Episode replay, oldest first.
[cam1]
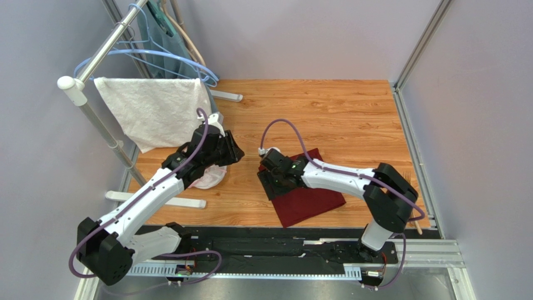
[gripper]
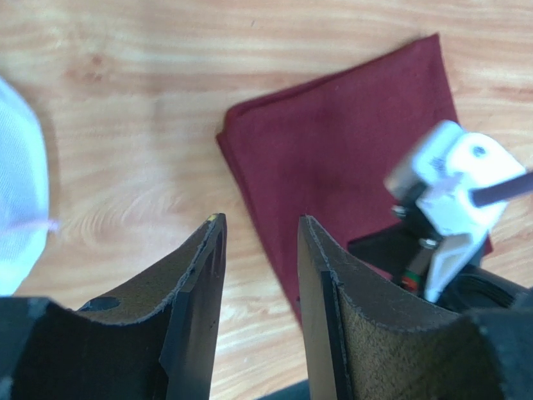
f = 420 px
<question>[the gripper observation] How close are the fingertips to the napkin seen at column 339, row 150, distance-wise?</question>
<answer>242 millimeters</answer>
